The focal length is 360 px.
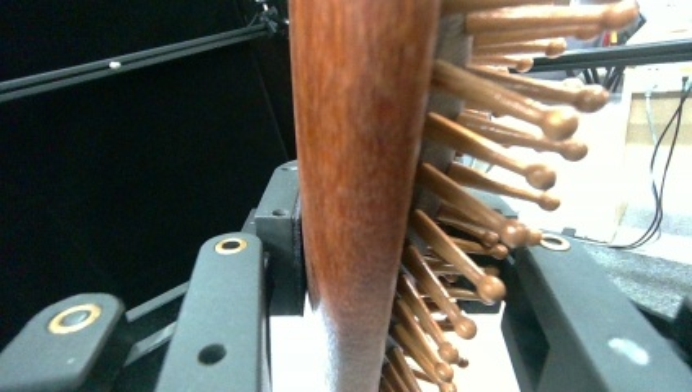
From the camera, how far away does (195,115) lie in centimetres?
114.8

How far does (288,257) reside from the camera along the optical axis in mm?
80

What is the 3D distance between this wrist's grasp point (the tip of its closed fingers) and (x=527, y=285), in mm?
51

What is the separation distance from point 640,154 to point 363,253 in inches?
59.31

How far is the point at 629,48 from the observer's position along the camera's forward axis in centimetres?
79.4

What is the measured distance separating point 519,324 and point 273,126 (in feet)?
4.425

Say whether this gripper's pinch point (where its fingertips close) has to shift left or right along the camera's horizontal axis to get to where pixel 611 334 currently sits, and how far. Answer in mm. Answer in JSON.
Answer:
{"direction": "right", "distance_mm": 32}

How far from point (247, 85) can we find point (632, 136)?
132.4 centimetres

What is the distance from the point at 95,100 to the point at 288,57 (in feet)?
2.097

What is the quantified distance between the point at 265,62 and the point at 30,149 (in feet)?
2.389

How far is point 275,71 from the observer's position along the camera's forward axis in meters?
1.299

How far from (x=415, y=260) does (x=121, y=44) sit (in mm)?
1176

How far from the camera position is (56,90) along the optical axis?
893 mm

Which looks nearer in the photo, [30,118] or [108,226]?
[30,118]

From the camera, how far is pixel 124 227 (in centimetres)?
108.7

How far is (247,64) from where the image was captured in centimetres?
123.2

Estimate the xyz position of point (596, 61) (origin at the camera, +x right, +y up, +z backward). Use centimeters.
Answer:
(59.5, 31.8, -83.4)

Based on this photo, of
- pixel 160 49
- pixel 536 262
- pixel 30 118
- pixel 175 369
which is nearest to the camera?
pixel 175 369

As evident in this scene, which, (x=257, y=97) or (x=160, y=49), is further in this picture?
(x=257, y=97)

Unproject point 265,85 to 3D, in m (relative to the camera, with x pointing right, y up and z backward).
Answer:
(-0.292, 0.399, -1.289)

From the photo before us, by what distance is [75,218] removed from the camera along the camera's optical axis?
99.9cm

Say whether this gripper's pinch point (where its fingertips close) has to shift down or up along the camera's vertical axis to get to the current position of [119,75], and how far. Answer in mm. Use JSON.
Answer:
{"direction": "up", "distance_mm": 338}

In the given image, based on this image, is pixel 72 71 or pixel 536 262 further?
pixel 72 71

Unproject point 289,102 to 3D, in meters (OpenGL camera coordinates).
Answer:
(-0.216, 0.361, -1.373)

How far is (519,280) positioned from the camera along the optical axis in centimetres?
7.5

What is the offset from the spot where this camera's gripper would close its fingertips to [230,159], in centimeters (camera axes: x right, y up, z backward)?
(-41.8, 13.6, -115.4)

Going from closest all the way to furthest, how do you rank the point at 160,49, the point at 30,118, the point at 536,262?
the point at 536,262, the point at 30,118, the point at 160,49
